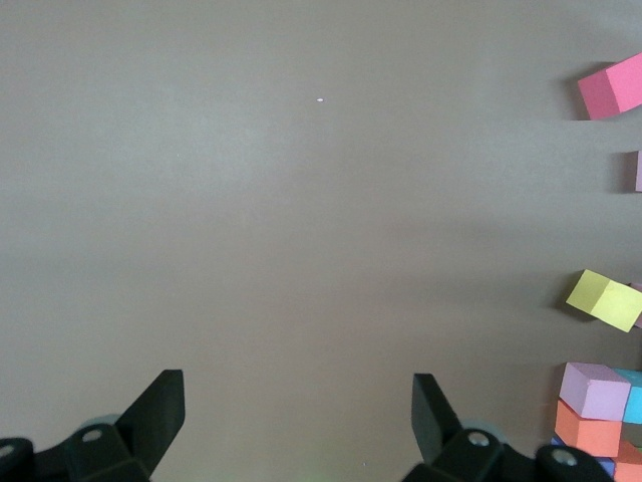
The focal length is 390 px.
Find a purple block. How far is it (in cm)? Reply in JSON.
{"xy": [594, 391], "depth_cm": 57.6}
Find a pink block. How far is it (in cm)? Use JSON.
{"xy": [612, 90], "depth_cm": 50.4}
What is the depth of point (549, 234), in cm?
59.7
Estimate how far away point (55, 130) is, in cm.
60.4
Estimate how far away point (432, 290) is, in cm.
62.1
